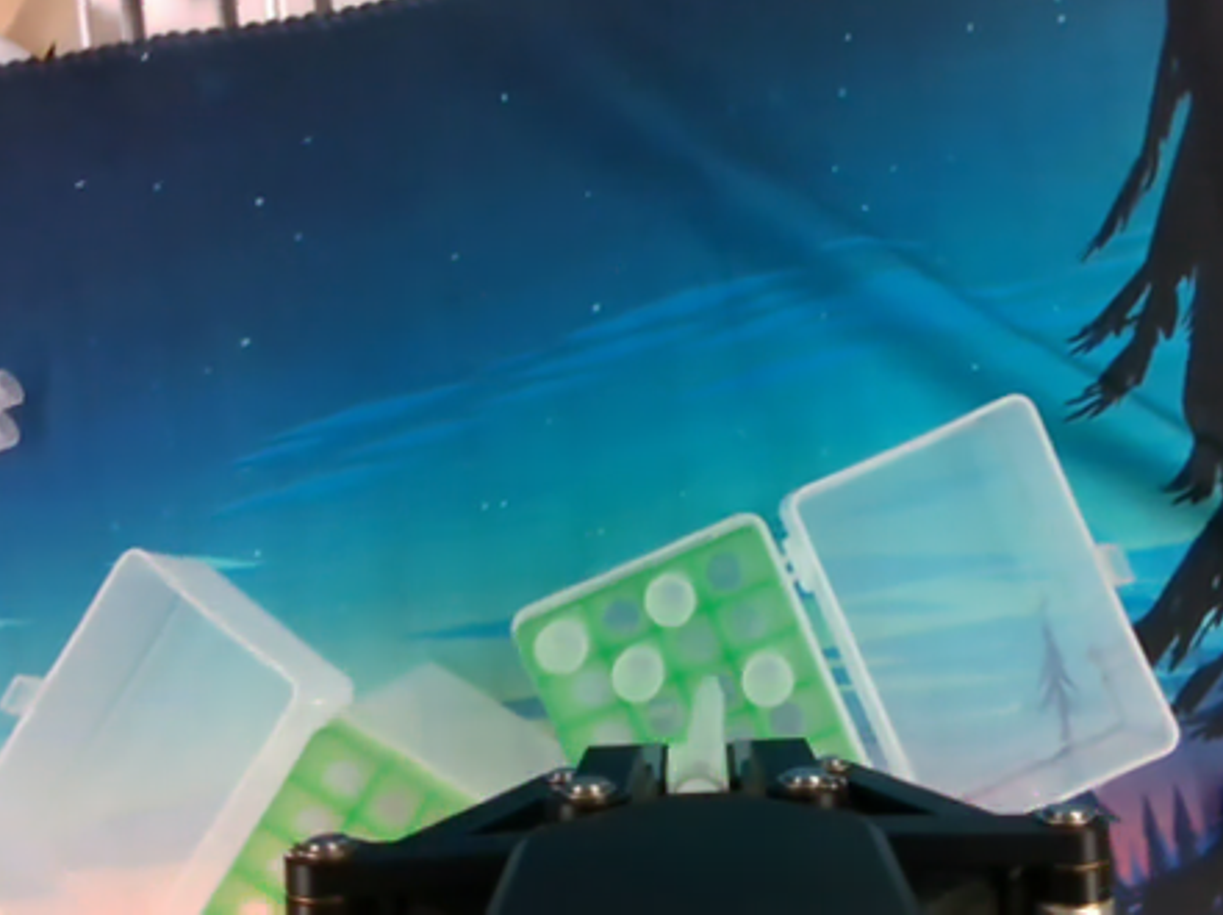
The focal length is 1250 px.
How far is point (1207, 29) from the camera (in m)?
0.522
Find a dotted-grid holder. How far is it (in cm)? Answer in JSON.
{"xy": [689, 619], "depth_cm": 38.6}
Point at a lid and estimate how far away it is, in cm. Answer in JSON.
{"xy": [941, 550], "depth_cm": 52.3}
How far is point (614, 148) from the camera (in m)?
0.526
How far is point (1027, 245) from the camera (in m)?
0.523
